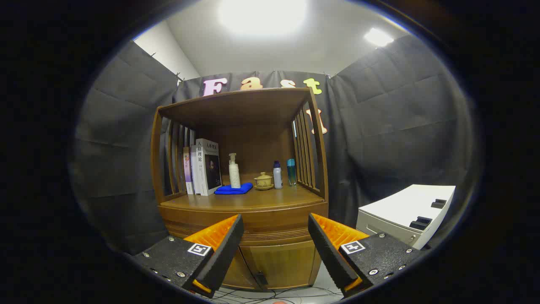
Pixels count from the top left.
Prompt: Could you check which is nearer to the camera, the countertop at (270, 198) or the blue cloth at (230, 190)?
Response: The countertop.

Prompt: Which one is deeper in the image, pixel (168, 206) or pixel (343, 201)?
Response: Pixel (343, 201).

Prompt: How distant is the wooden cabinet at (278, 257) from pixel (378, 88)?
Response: 1647 mm.

